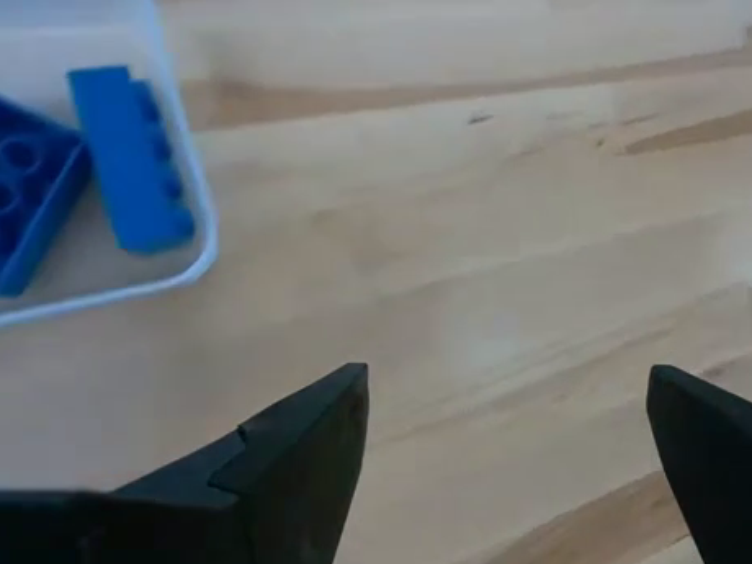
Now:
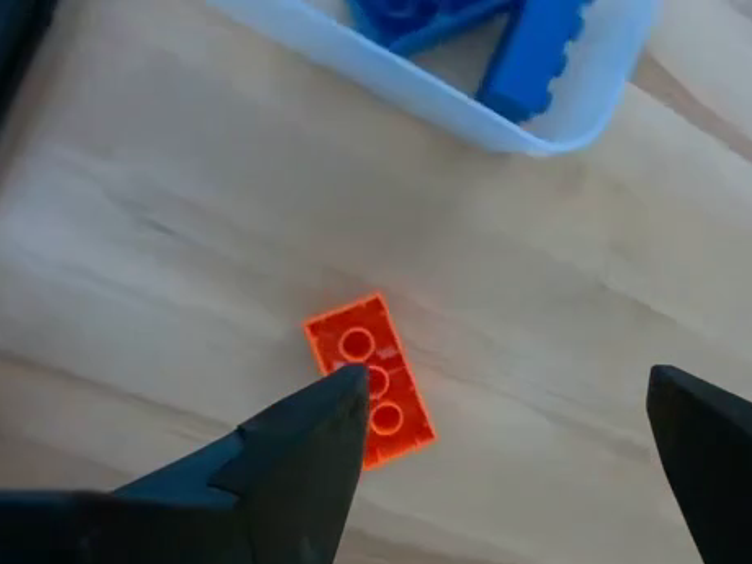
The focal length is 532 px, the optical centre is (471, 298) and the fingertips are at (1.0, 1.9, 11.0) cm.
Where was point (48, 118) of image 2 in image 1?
out of view
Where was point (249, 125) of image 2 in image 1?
out of view
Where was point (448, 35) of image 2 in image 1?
[55, 220]
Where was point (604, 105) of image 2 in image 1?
[200, 189]
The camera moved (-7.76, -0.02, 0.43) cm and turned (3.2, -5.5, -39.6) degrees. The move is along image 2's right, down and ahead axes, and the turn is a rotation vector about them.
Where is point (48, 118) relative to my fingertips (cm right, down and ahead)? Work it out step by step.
Same point in image 1: out of view, so can't triangulate
Estimated depth ≈ 18.5 cm
Right of the camera ≈ -14.9 cm
Down from the camera ≈ -6.4 cm
Offset = (right, down, depth) - fingertips = (-14.9, -6.4, 18.5) - (1.0, 1.9, 11.0) = (-15.9, -8.3, 7.5) cm
Between the fingers? no
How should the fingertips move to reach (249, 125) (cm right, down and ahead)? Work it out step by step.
Same point in image 1: out of view, so can't triangulate
Estimated depth ≈ 20.2 cm
Right of the camera = (x - centre x) * depth / focal length = (249 - 471) * 20.2 / 532 = -8.4 cm
Down from the camera = (y - centre y) * depth / focal length = (125 - 298) * 20.2 / 532 = -6.6 cm
Offset = (right, down, depth) - fingertips = (-8.4, -6.6, 20.2) - (1.0, 1.9, 11.0) = (-9.4, -8.5, 9.2) cm
Between the fingers? no
